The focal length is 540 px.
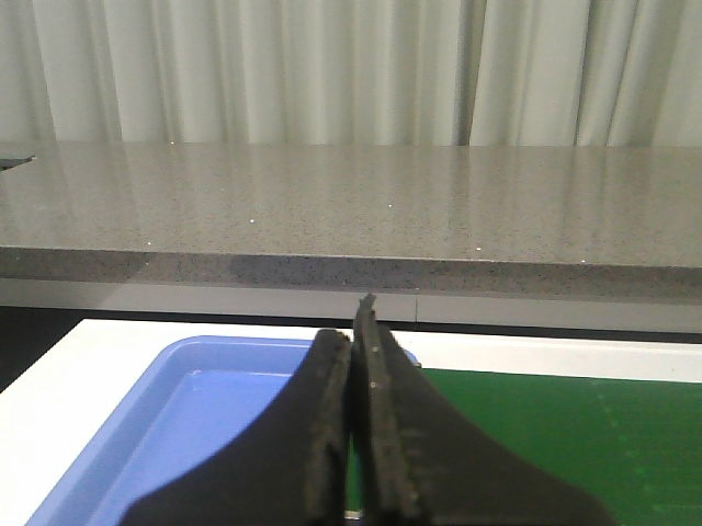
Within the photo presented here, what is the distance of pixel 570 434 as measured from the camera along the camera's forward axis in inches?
15.48

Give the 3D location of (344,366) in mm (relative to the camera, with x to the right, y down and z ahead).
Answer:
(-1, 24, 103)

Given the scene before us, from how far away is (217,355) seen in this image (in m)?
0.56

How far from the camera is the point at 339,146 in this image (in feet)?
3.79

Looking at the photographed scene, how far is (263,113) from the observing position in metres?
1.15

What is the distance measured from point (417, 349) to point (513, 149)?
2.091 feet

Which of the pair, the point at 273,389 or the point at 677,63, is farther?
the point at 677,63

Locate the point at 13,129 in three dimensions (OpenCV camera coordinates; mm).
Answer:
(-770, -248, 1235)

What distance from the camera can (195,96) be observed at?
3.755ft

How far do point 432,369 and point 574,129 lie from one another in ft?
2.70

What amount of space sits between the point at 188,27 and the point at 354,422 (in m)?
1.13

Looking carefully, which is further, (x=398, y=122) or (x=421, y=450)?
(x=398, y=122)

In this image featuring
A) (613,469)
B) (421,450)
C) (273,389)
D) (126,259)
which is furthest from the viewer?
(126,259)

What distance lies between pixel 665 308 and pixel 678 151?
22.70 inches

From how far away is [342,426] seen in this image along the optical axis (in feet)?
0.30

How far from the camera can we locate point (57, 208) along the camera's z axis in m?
0.79

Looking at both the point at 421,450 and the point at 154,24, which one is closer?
the point at 421,450

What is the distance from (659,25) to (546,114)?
25.1 centimetres

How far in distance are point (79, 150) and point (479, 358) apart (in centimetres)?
97.7

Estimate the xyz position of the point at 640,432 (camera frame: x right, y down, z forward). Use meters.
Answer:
(0.209, 0.140, 0.393)

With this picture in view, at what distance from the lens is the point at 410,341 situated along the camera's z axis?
24.27 inches

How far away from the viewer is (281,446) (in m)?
0.07

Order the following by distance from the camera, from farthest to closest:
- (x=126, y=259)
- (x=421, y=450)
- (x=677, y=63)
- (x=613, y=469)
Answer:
1. (x=677, y=63)
2. (x=126, y=259)
3. (x=613, y=469)
4. (x=421, y=450)
